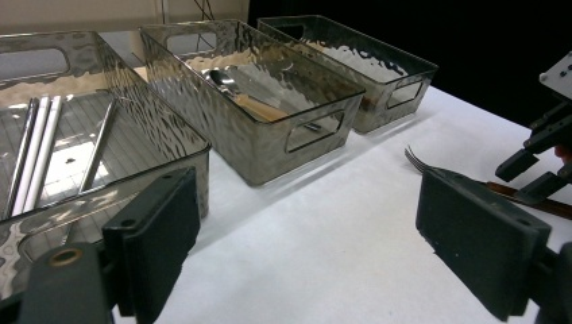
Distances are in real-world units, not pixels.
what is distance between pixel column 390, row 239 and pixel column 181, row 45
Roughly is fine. Close to 38 cm.
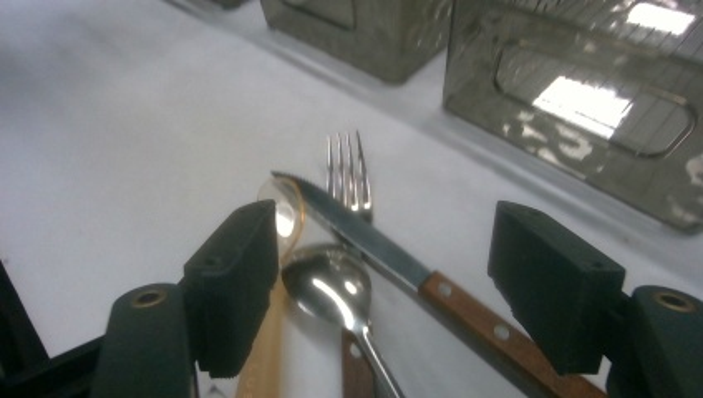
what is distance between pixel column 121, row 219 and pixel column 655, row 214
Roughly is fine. Close to 28 cm.
